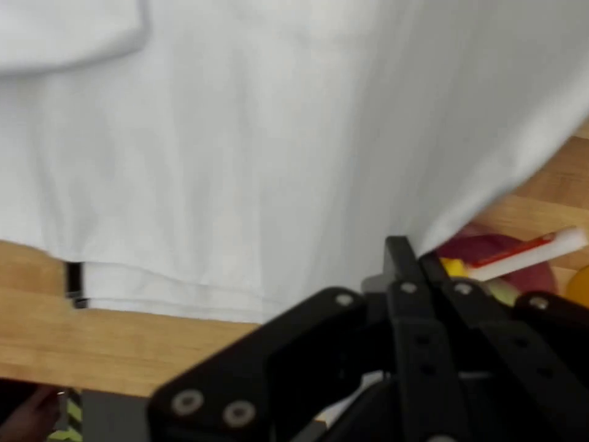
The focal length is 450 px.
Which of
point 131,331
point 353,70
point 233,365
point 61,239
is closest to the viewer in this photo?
point 233,365

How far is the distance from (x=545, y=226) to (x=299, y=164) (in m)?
0.200

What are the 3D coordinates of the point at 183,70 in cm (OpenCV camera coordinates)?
(-7.2, -9.9, 30.3)

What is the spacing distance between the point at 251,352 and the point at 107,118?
0.877 ft

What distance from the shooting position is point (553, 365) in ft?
0.280

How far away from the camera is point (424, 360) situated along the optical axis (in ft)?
0.289

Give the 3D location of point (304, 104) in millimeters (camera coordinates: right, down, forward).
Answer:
(7, -79, 308)

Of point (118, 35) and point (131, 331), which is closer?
point (118, 35)

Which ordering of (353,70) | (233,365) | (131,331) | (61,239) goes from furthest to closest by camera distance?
(131,331) → (61,239) → (353,70) → (233,365)

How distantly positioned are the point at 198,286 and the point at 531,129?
0.292 meters

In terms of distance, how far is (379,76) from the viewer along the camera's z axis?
0.289 metres

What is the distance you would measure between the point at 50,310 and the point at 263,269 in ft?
0.588

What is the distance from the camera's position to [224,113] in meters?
0.312

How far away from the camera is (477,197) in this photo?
0.149 m

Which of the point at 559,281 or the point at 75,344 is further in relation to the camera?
the point at 75,344

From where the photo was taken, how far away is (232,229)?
1.135ft

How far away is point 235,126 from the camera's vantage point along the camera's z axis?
0.316 meters

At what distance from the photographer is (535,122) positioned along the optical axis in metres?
0.135

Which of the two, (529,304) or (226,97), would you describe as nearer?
(529,304)

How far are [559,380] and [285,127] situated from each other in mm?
258

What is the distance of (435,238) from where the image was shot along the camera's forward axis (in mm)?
157

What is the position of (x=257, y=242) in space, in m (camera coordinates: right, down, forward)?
(-0.028, 0.016, 0.349)

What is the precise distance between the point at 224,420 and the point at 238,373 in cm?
1.0
